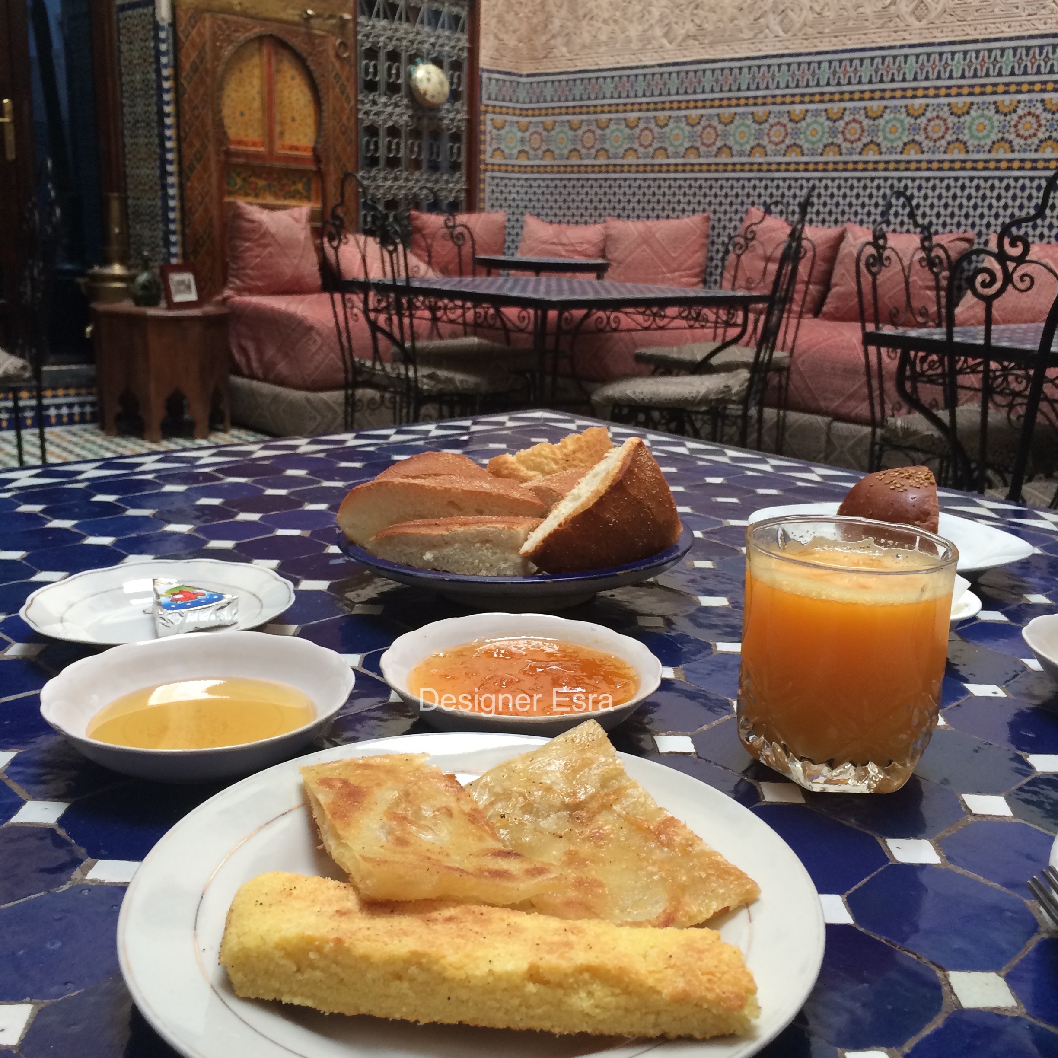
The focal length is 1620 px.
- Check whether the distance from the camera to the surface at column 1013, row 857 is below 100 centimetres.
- Yes
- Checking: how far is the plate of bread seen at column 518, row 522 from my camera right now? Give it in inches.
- 32.6 inches
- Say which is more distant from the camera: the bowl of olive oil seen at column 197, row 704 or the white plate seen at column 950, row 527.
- The white plate
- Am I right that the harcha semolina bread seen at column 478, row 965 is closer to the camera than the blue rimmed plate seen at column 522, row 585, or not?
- Yes
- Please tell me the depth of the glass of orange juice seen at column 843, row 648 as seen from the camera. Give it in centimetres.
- 65.8 centimetres
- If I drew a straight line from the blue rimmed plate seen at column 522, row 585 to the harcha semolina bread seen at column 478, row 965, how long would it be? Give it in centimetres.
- 30.2 centimetres
